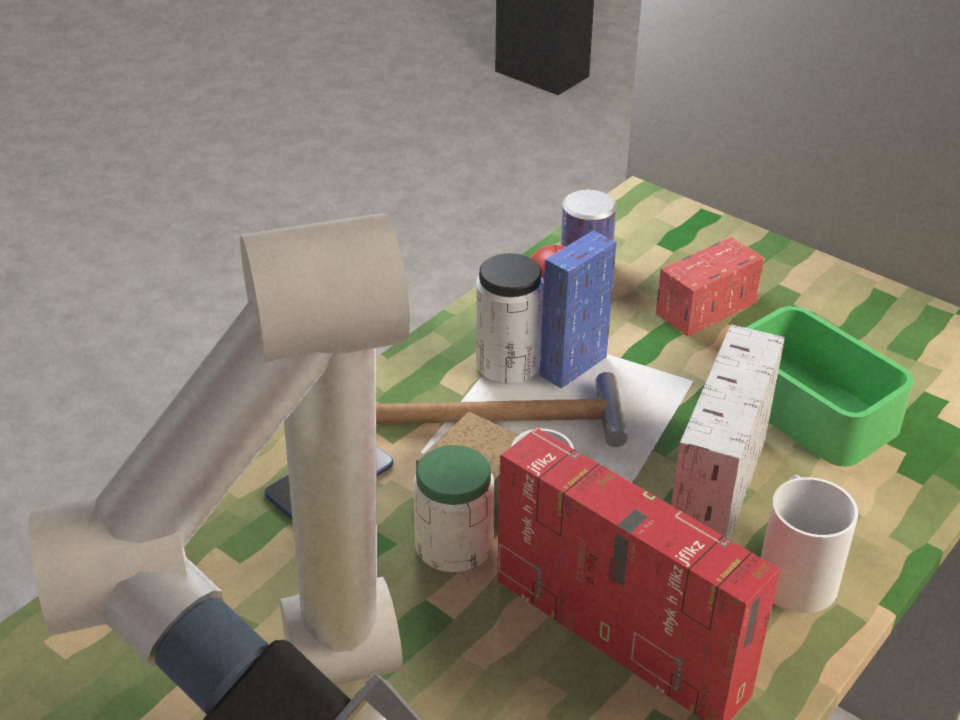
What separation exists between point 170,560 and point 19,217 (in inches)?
118.68

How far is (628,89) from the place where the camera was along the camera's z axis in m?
4.217

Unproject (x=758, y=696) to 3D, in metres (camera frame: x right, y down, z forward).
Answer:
(0.275, 0.332, 1.300)

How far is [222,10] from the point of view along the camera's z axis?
4661 millimetres

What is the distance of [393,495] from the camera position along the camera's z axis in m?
1.515

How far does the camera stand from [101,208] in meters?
3.648

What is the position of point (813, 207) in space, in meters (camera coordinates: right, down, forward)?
(0.476, -0.218, 1.879)

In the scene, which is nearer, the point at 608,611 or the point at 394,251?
the point at 394,251

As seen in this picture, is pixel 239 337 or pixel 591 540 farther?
pixel 591 540

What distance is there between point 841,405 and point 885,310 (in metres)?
0.227

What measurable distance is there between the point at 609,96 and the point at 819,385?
8.715 feet

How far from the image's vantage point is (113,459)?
9.394 feet

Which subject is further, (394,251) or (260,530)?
(260,530)

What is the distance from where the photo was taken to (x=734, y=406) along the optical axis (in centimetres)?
139.7

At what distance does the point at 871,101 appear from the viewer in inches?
68.42

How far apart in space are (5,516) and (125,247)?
0.993 m

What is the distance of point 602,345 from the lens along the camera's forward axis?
1691 mm
